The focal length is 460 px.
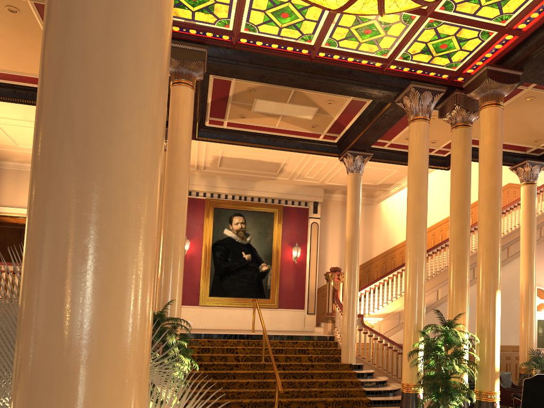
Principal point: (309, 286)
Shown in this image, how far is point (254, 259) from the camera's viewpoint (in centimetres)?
1512

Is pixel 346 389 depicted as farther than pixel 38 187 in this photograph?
Yes

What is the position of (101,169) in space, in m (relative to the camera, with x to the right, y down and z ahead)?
(-0.55, -0.31, 1.21)

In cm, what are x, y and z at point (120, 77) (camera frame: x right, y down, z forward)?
(-52, -56, 125)

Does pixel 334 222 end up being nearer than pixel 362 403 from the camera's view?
No

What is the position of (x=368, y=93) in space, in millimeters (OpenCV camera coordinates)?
(1015, -3377, 8102)

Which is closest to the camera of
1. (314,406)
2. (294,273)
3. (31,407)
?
(31,407)

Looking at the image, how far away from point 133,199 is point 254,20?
646 centimetres

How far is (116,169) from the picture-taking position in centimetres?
123

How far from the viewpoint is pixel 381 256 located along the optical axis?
16528mm

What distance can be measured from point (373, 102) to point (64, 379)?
8.90 meters

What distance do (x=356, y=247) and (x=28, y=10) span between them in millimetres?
7309

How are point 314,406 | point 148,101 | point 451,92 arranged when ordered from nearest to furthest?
point 148,101 → point 451,92 → point 314,406

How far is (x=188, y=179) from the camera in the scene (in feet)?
22.6

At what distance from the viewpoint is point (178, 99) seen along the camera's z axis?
22.4 ft

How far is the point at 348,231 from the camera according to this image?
10854 millimetres

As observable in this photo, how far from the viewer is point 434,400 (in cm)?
737

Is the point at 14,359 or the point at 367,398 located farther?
the point at 367,398

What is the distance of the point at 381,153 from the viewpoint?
37.8 ft

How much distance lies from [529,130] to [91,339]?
1108 centimetres

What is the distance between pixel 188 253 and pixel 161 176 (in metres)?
13.7

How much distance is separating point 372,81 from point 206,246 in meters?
8.37

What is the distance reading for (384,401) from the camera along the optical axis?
31.0ft
